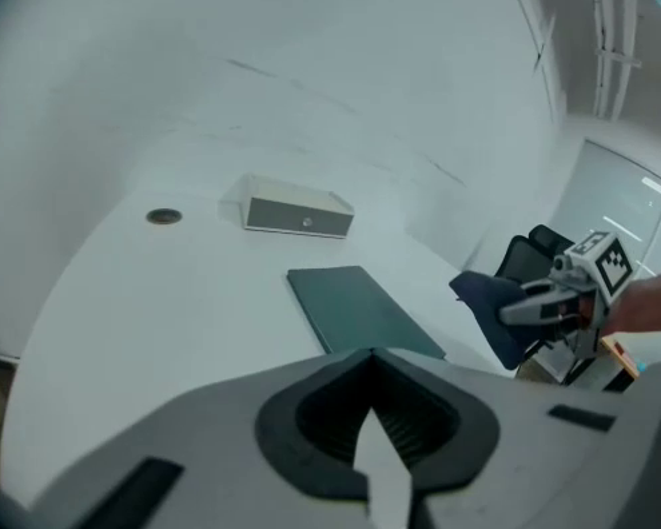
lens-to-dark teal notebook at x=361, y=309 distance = 0.273 meters.
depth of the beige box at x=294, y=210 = 0.391 meters.
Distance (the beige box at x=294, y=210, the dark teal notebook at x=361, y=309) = 0.235 meters.
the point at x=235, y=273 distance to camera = 0.268 meters.
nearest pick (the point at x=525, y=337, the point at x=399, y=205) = The point at x=525, y=337.
